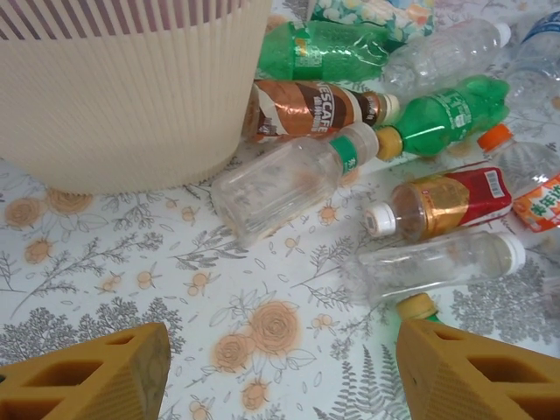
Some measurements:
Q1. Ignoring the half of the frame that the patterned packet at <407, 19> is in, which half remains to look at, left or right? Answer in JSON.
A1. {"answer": "left"}

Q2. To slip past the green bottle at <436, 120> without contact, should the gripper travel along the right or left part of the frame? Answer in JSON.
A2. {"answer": "left"}

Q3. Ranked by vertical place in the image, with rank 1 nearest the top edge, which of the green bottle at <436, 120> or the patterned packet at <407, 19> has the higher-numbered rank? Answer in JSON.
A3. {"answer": "the green bottle"}

